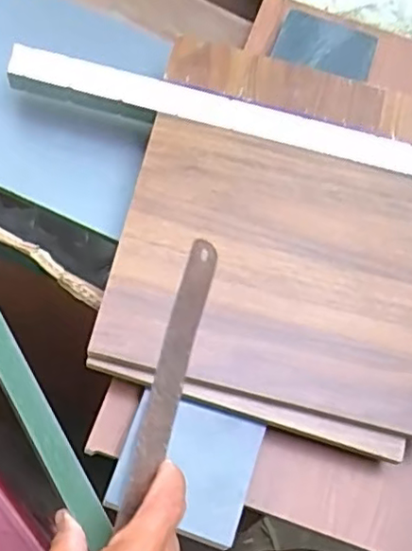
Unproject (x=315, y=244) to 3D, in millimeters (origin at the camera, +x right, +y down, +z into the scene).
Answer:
(86, -20, 532)

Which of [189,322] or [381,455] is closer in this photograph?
[189,322]

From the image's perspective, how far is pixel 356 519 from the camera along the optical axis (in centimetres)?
45.5

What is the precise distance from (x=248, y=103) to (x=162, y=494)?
387 millimetres

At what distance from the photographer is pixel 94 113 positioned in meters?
0.585

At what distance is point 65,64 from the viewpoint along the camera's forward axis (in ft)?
1.881

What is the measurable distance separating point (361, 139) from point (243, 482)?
1.040 feet

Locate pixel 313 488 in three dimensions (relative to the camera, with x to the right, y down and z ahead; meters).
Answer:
(0.082, 0.161, 0.463)

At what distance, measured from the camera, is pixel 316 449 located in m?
0.478

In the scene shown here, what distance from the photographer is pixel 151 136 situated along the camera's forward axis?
22.16 inches

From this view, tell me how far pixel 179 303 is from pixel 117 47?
418 mm

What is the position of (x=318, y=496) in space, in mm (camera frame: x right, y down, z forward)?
(86, 167, 460)

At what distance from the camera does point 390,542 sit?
448 mm

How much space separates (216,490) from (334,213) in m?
0.248

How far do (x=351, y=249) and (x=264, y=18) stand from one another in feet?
0.963

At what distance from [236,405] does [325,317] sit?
102mm

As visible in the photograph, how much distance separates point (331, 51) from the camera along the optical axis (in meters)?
0.662

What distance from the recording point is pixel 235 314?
489 mm

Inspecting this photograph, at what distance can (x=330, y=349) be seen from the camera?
19.34 inches
